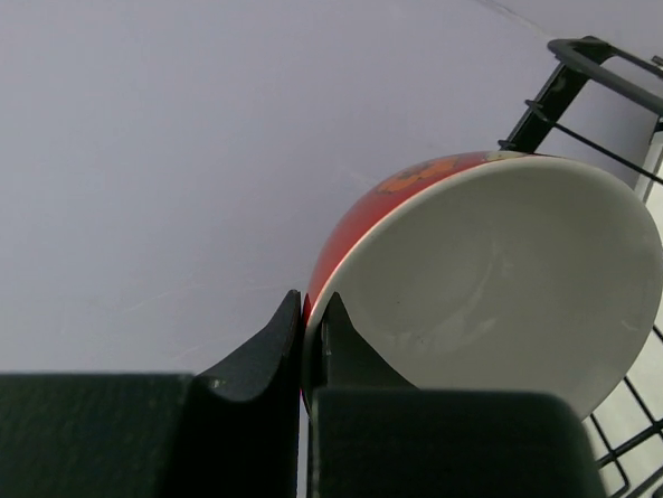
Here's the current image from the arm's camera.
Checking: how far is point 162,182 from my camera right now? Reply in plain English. In camera coordinates, point 162,182 has a depth of 30.1 centimeters.
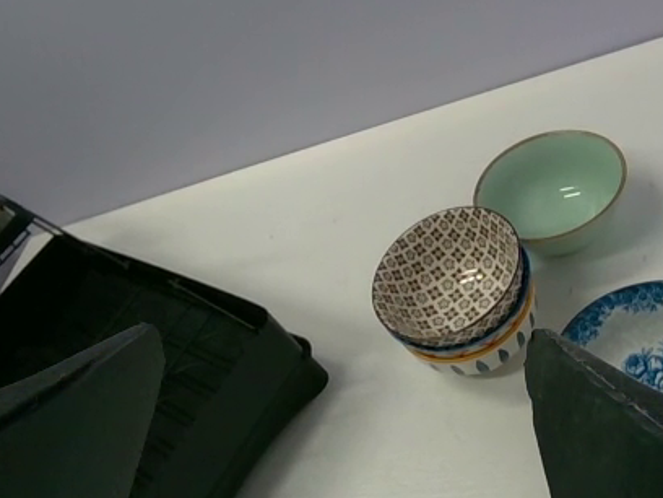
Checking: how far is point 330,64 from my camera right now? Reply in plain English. In camera coordinates, point 330,64 has a depth of 71.7 centimeters.
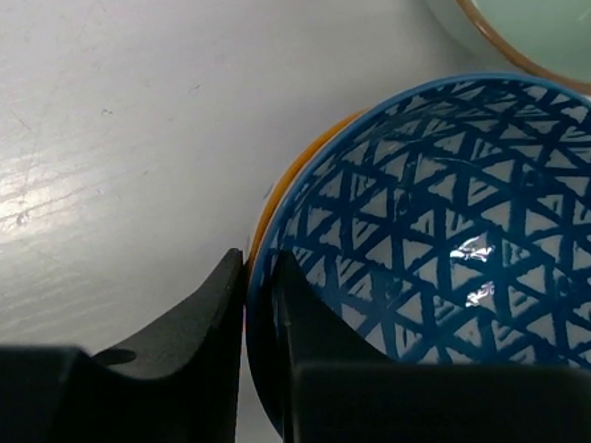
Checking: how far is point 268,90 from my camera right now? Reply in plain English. In camera coordinates, point 268,90 has a depth of 18.8 centimeters.
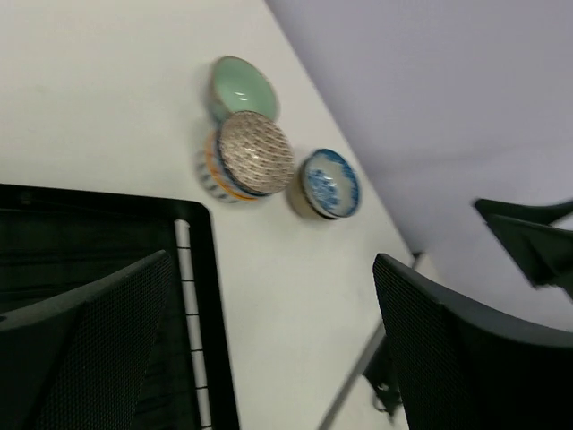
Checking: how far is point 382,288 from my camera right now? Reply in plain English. In camera coordinates, point 382,288 has a depth of 13.5 centimeters.
